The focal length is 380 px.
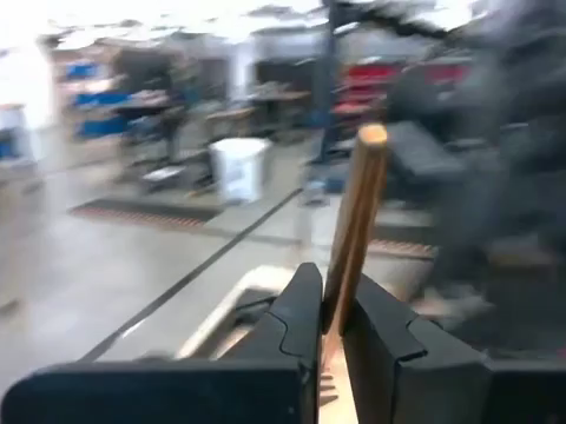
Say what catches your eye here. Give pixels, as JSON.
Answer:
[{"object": "fork", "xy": [351, 224]}]

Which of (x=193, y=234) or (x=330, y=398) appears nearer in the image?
(x=330, y=398)

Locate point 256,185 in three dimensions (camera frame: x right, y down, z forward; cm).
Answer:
(-25.7, -26.0, 378.3)

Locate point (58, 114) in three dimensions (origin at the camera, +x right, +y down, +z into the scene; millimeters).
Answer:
(-3082, -1336, 5325)

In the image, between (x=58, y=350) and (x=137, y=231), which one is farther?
(x=137, y=231)

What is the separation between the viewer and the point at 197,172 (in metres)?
4.672

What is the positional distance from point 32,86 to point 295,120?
3539 millimetres

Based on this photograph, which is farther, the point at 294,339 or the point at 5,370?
the point at 5,370

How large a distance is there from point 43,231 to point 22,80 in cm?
280.1

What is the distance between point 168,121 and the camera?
4514 mm

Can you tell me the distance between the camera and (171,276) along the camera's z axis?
249.9cm

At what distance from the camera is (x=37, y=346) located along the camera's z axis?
1835 mm

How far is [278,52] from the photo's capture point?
553.8 cm

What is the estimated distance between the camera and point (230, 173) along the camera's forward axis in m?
3.739

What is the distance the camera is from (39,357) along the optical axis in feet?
5.784

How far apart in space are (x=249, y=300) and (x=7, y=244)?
122.45 inches

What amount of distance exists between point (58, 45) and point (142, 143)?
6.345 ft

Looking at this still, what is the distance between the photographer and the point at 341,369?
0.471 m
